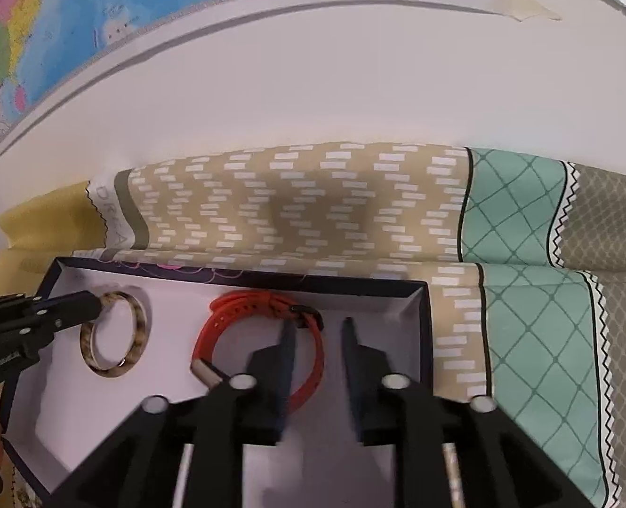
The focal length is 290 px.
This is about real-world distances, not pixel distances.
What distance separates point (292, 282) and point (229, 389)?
0.243 feet

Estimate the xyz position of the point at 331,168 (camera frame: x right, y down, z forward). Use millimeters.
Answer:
(12, -55, 183)

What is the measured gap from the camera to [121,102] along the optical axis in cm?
17.4

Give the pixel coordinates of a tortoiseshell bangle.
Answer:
(137, 328)

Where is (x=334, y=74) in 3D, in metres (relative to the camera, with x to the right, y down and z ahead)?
(0.013, -0.109, 0.152)

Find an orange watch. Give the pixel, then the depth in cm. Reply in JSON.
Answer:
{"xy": [220, 324], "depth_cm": 14.8}

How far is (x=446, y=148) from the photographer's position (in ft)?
0.55

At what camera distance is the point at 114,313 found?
174mm

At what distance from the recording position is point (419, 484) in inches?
1.62

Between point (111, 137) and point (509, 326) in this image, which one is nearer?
point (509, 326)

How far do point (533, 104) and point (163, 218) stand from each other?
30.9cm

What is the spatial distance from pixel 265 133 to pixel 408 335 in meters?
0.16

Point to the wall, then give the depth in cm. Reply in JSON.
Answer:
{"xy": [148, 97], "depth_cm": 17.1}

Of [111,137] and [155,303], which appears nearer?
[155,303]

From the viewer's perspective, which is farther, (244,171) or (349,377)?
(244,171)

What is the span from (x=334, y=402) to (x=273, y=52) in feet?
0.65

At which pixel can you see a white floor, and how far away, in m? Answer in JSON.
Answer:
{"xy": [360, 453], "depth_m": 0.108}

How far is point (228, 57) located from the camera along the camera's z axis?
0.15 meters

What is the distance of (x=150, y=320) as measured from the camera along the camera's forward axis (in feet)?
0.54

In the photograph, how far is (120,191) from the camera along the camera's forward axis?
0.725ft

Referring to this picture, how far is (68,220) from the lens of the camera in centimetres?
25.6

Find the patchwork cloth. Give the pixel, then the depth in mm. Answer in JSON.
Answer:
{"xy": [314, 206], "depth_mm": 204}
